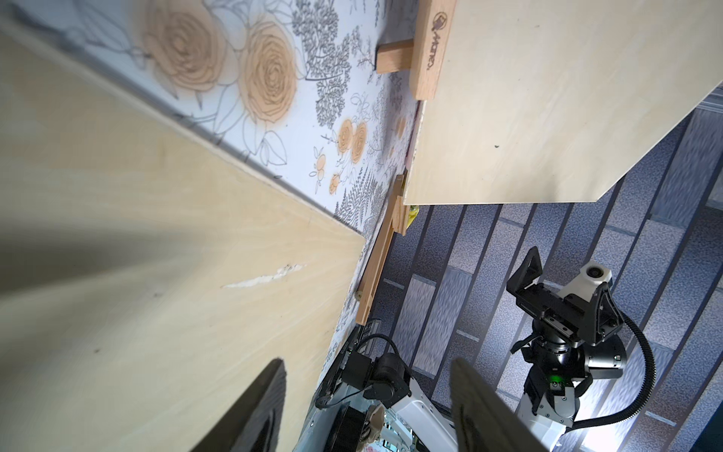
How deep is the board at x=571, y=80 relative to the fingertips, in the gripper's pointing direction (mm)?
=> roughly 201 mm
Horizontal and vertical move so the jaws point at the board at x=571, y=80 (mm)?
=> right by 188 mm / up by 93 mm
